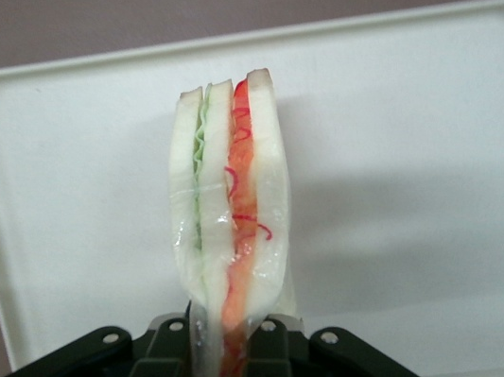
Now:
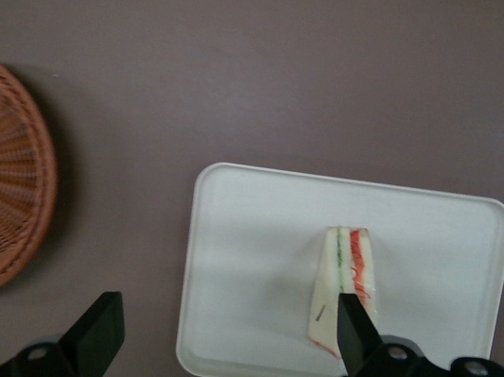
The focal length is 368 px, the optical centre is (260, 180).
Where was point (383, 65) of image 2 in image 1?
out of view
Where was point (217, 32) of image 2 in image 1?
out of view
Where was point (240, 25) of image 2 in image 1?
out of view
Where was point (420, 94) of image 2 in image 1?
out of view
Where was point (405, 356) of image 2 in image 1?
on the gripper
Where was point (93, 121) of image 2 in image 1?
out of view
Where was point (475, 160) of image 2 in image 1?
out of view
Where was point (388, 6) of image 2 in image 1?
out of view
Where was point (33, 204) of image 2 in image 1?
out of view
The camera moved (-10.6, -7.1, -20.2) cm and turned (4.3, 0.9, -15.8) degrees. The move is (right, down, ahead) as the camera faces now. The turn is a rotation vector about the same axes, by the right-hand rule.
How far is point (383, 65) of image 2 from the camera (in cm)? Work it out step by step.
In image 1: out of view, so can't triangulate
Depth ≈ 42.8 cm
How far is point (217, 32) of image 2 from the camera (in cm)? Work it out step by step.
In image 1: out of view, so can't triangulate
Depth ≈ 43.1 cm
